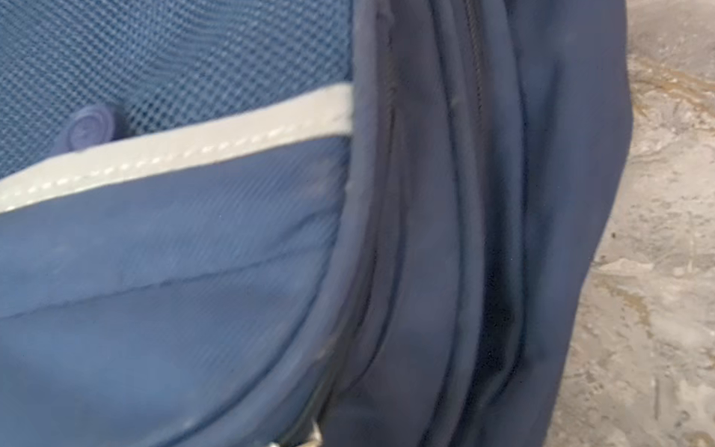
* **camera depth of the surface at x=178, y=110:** 9.8 cm.
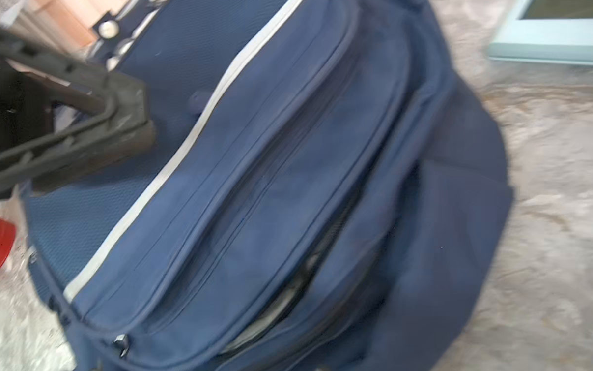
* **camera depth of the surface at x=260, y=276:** 15.2 cm.
